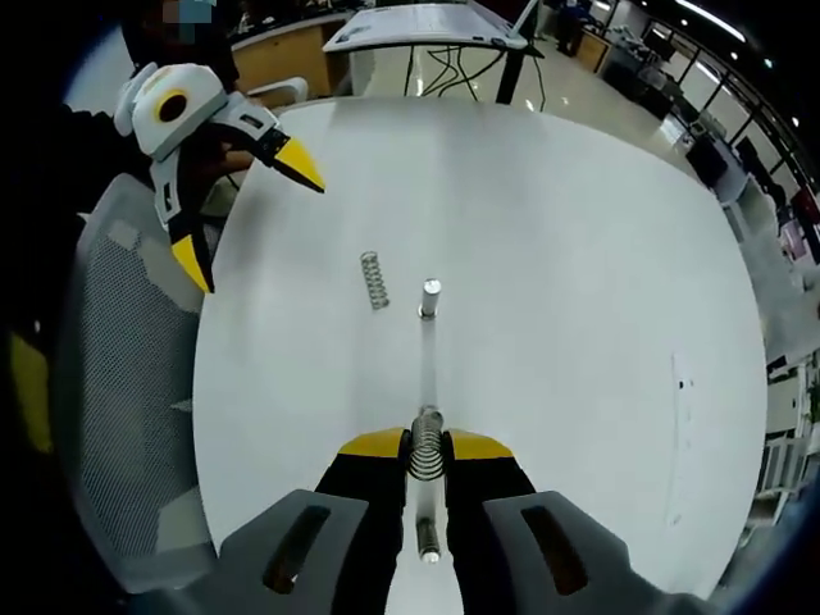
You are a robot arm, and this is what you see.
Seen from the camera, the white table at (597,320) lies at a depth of 243mm.
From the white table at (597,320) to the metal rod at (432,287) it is 191mm.
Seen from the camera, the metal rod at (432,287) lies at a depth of 182mm.
